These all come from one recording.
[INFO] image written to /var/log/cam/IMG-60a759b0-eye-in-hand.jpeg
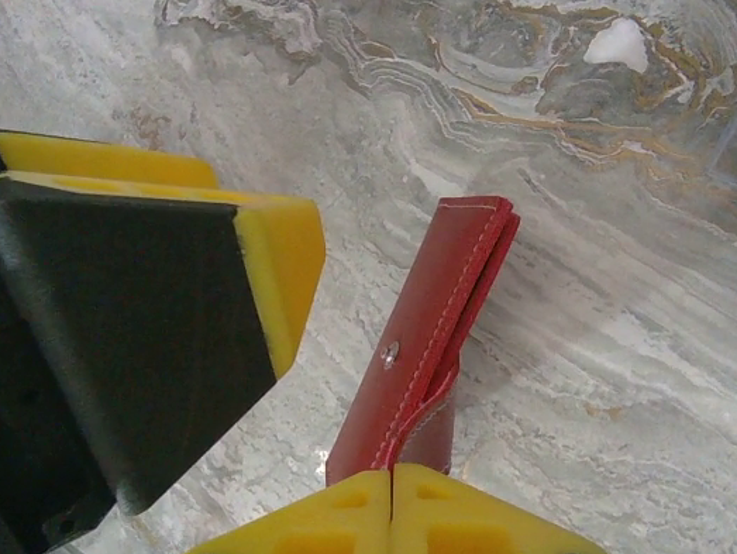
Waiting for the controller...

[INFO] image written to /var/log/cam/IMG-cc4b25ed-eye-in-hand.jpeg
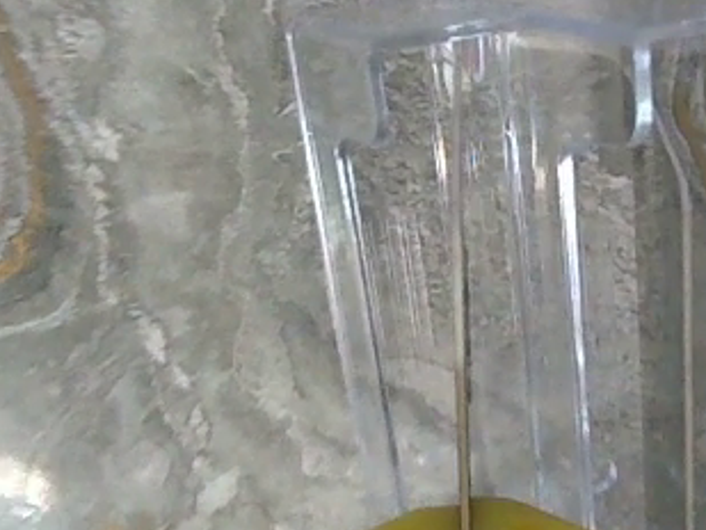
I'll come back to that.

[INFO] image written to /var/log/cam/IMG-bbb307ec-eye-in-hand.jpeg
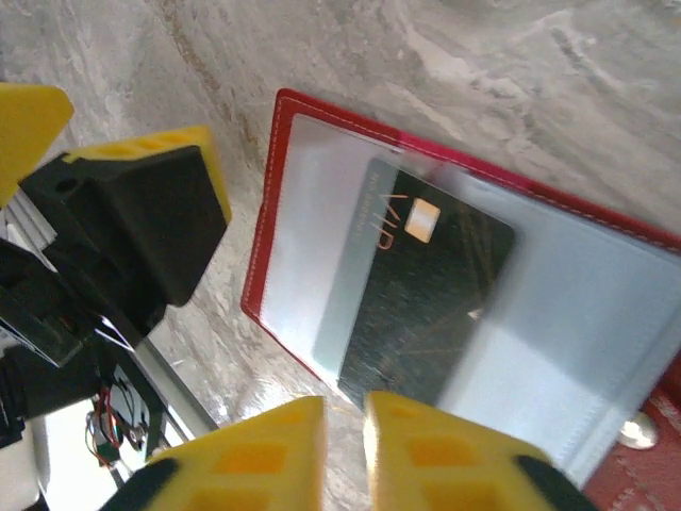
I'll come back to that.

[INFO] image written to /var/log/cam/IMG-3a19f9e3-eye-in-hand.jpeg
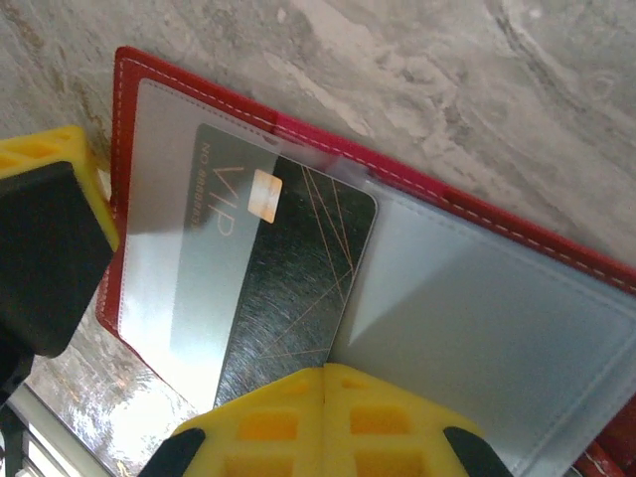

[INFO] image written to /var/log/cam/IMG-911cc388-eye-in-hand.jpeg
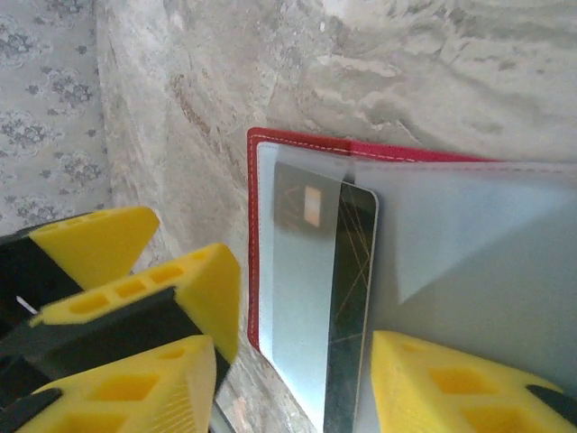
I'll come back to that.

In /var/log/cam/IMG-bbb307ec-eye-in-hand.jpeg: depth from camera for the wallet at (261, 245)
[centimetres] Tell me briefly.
Around 19.3 centimeters.

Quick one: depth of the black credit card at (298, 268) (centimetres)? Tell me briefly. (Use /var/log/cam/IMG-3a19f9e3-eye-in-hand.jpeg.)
About 10.0 centimeters.

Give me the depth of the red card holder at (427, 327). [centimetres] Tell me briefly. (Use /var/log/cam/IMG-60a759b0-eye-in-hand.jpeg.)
Around 13.9 centimeters.

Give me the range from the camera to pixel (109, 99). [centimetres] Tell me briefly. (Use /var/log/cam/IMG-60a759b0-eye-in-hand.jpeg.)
That's 29.6 centimeters.

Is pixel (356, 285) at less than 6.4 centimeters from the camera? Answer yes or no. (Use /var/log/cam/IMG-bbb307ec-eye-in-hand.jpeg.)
no

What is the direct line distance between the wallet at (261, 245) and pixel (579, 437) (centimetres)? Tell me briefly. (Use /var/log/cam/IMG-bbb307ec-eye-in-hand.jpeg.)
About 14.1 centimeters, straight-line.

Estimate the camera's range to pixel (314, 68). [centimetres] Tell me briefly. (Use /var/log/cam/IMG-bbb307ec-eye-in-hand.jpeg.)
About 15.3 centimeters.

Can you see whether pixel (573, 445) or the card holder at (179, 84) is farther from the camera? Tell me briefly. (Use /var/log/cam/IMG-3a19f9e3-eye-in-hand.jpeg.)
My answer is the card holder at (179, 84).

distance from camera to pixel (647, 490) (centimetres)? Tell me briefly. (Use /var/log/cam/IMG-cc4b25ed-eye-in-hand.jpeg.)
About 18.8 centimeters from the camera.

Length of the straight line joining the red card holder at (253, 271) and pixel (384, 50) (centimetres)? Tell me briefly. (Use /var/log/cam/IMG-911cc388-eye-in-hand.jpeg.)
The distance is about 11.0 centimeters.

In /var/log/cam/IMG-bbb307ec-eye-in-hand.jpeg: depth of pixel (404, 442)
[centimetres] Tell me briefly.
It's roughly 7.0 centimeters from the lens.

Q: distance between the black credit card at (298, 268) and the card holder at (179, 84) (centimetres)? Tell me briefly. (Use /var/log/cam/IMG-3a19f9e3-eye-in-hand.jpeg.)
I'd say 6.0 centimeters.

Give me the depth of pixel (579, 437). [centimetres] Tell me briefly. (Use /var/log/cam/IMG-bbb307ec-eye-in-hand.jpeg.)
Somewhere near 11.0 centimeters.

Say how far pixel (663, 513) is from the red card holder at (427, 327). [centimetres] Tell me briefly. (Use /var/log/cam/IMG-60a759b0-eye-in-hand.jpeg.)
I get 11.0 centimeters.

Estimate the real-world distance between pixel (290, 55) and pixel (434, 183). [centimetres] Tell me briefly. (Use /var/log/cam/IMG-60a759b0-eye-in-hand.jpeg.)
approx 9.4 centimeters

